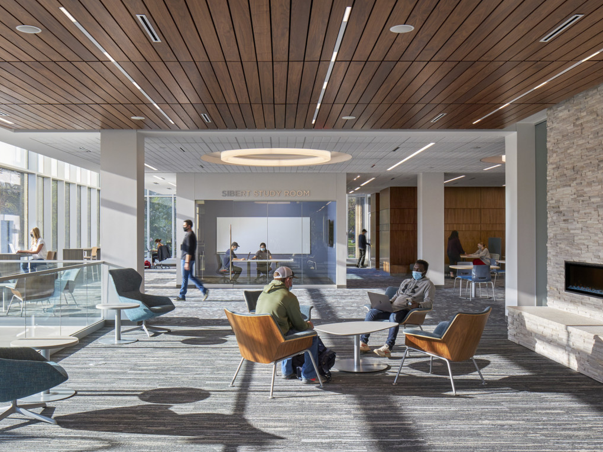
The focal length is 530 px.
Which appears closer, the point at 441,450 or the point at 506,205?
the point at 441,450

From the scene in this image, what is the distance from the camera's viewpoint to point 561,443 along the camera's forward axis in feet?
13.3

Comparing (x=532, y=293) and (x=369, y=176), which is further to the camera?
(x=369, y=176)

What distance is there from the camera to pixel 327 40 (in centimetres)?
520

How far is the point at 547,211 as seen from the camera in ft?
26.6

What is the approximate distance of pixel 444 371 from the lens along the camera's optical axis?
20.5 ft

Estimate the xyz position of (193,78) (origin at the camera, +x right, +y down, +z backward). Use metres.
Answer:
(-1.32, -1.81, -6.56)

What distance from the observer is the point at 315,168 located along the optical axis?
51.4ft

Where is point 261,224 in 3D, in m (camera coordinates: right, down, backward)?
(-1.27, -0.04, -16.77)

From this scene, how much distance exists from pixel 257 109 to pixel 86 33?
334cm

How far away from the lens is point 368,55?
561 cm

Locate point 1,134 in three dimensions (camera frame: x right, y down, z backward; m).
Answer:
(-5.82, -1.78, -10.55)

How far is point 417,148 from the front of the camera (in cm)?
1195

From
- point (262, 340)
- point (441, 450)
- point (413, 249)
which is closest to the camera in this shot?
point (441, 450)

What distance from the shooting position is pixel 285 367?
20.2 feet

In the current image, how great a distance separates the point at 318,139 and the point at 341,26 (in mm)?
6142

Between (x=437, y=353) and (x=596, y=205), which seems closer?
(x=437, y=353)

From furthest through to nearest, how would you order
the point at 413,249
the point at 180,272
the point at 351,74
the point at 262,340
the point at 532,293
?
the point at 413,249 → the point at 180,272 → the point at 532,293 → the point at 351,74 → the point at 262,340

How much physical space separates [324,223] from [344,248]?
3.56 feet

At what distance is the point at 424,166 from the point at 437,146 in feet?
11.6

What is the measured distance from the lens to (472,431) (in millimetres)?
4353

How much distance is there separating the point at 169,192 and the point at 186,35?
2137 cm

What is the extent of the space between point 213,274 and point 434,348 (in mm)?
12148
